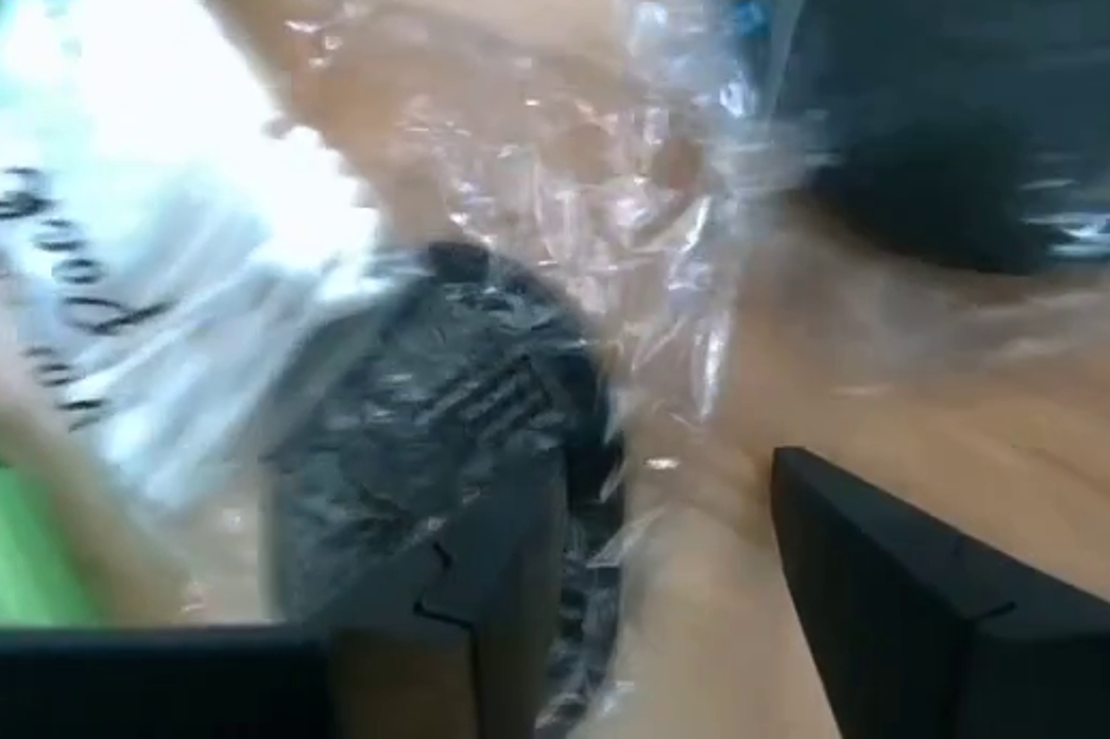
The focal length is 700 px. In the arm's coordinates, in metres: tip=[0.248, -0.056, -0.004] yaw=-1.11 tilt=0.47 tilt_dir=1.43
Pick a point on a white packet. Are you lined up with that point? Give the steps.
White packet: at (118, 313)
Going straight down, the gripper lands at: (681, 472)
Offset right in the picture ≈ -0.103 m
Offset up in the picture ≈ 0.023 m
Picture right, in the arm's axes = (cos(yaw), sin(yaw)) = (cos(-1.11), sin(-1.11)) = (0.445, -0.896)
Picture up, in the arm's axes = (-sin(yaw), cos(yaw)) = (0.896, 0.445)
Move = offset right * picture right + offset up * picture up = -0.103 * (0.445, -0.896) + 0.023 * (0.896, 0.445) = (-0.025, 0.103) m
New position = tip + move = (0.248, -0.056) + (-0.025, 0.103) = (0.223, 0.047) m
Distance to move = sqrt((-0.025)^2 + 0.103^2) = 0.106 m
Lined up (within 0.02 m)? 0.106 >= 0.02, so no
